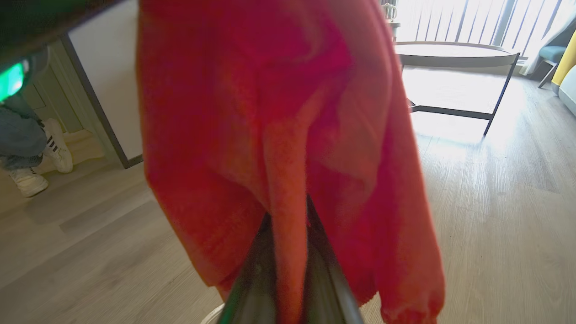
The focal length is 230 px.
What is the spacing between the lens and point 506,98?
66.44 inches

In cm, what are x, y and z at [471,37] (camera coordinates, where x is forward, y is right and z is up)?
(252.6, 214.9, 146.2)

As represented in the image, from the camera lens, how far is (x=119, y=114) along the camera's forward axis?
1.12 metres

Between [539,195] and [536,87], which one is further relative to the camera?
[536,87]

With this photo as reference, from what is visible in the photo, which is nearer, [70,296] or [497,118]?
[70,296]

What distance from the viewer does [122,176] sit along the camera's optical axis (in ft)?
3.73

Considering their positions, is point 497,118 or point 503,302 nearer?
point 503,302

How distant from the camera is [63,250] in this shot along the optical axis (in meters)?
0.76

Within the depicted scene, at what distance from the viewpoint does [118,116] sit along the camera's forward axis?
1.12 m

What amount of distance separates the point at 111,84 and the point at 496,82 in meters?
2.99

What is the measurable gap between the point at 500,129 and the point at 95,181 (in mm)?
2247

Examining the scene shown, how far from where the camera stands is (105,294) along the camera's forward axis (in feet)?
2.02

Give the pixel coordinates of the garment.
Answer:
(271, 112)

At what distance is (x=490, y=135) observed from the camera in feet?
4.00

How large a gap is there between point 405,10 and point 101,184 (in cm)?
354.1

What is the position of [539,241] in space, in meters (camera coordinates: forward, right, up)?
(0.656, 0.783, -0.248)

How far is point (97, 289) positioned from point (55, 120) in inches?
46.11

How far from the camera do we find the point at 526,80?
207.7 cm
